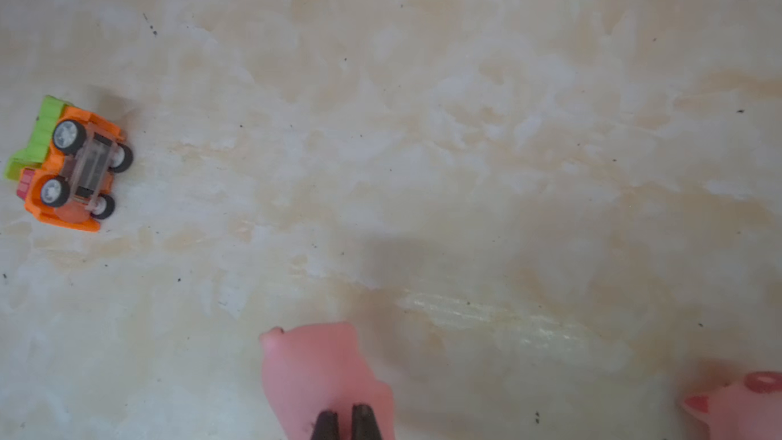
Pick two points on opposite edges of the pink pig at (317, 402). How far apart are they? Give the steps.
Actual span ≈ 3.5 cm
Edge pixels: (271, 406), (393, 398)
Apparent span = √((393 − 271)² + (406 − 398)²) = 122 px
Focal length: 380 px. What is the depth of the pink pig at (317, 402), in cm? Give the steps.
Distance = focal length × actual span / apparent span = 380 × 3.5 / 122 = 10.9 cm
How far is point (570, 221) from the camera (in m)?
0.157
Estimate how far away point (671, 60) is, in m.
0.163
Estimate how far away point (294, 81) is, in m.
0.180
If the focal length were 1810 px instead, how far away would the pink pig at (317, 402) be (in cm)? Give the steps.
Distance = focal length × actual span / apparent span = 1810 × 3.5 / 122 = 51.9 cm
